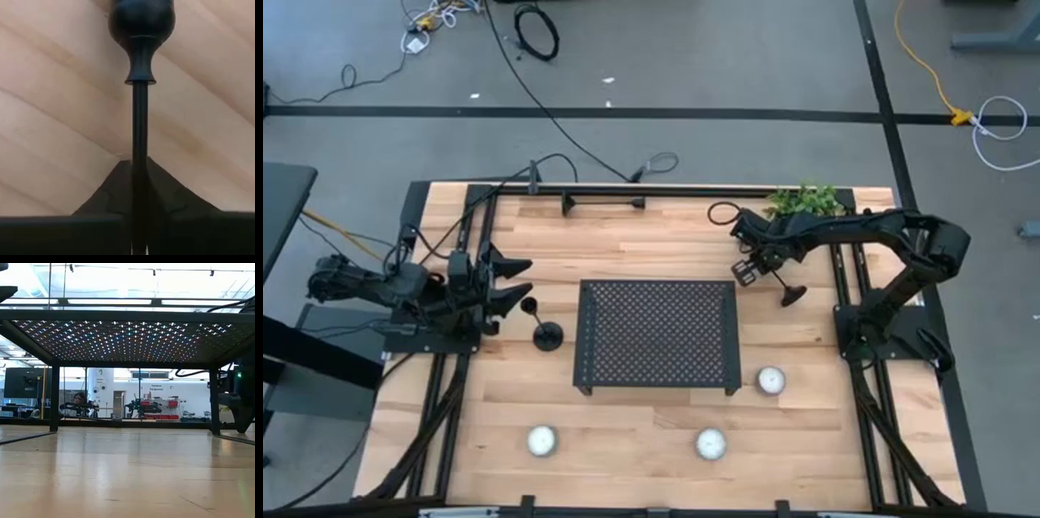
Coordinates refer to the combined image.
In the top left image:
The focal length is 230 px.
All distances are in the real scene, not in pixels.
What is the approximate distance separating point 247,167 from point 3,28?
0.390 feet

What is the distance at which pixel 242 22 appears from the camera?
9.9 centimetres

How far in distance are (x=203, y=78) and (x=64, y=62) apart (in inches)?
2.28

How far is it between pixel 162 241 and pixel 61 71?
0.068m

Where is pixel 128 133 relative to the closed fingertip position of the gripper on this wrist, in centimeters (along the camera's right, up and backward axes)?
(-0.3, 1.7, 1.3)

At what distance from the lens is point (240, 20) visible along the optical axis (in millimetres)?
98

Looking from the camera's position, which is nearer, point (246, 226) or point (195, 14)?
point (246, 226)

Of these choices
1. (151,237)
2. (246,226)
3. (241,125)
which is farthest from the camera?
(241,125)

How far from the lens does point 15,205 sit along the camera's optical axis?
0.091 metres

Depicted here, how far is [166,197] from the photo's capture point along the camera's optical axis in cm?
6.8

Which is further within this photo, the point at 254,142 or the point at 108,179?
the point at 254,142

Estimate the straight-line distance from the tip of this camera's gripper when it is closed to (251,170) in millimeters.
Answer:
55

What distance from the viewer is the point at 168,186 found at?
7.6 cm

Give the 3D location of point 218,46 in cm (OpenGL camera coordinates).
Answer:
(3.8, 3.4, -9.8)

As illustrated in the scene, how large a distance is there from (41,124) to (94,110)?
22 mm

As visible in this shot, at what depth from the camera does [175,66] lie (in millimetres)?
96

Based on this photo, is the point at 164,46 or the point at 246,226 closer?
the point at 246,226

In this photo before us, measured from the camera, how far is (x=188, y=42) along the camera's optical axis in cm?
9.5

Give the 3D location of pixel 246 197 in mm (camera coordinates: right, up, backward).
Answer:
(56, -34, -113)

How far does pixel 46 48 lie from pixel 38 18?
0.011m

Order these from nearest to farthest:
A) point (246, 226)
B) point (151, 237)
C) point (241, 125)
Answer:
point (246, 226) → point (151, 237) → point (241, 125)

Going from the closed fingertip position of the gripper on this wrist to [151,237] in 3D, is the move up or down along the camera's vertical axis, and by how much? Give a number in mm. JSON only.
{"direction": "down", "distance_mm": 18}

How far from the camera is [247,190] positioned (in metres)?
0.112

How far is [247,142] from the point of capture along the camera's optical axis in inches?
4.26

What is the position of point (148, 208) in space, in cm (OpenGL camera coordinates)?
(0.7, -2.9, -8.2)

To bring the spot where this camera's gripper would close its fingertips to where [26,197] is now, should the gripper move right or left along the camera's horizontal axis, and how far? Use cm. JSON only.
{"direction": "left", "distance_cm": 4.5}
